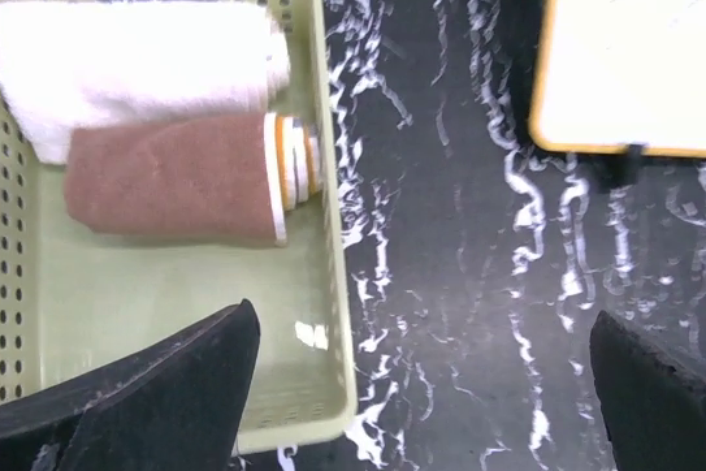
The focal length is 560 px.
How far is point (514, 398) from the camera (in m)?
0.407
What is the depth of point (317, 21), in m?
0.345
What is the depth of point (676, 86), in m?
0.412
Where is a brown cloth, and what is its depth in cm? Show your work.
Location: (172, 180)
Endpoints: (65, 178), (277, 178)
Size in the image = 277 - 65 = 212 px
True size: about 12.1 cm
Depth = focal length * true size / size in the image = 560 * 12.1 / 212 = 32.0 cm
